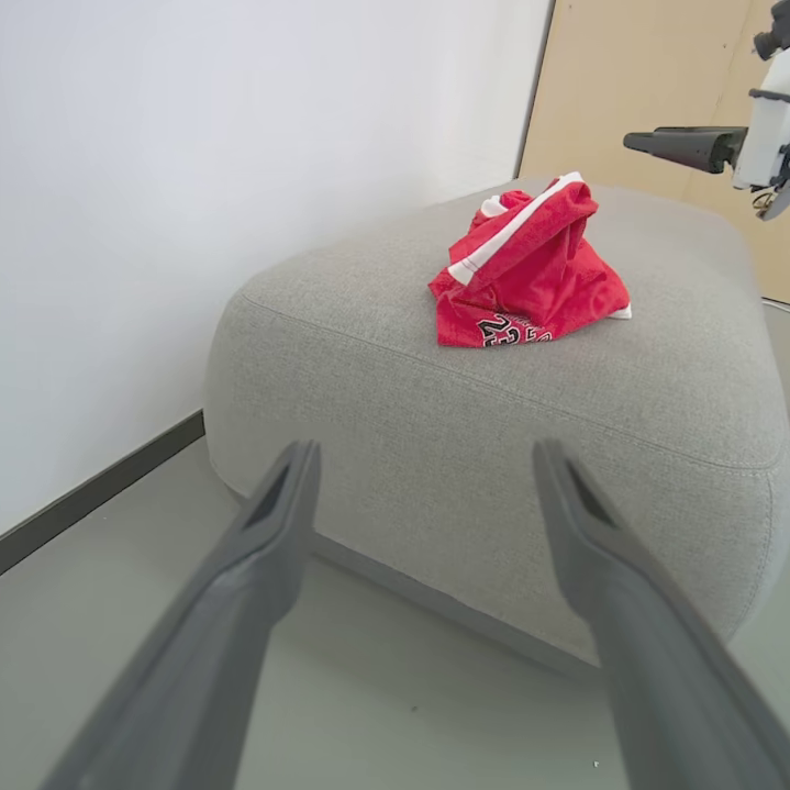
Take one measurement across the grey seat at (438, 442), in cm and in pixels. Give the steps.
Physical size: about 56.1 cm
Opposite edges: (223, 482), (780, 381)
Size in the image = sqrt((780 - 223)^2 + (482 - 381)^2) = 566 px
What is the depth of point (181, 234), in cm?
67.8
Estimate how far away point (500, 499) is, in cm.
43.2
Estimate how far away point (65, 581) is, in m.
0.588
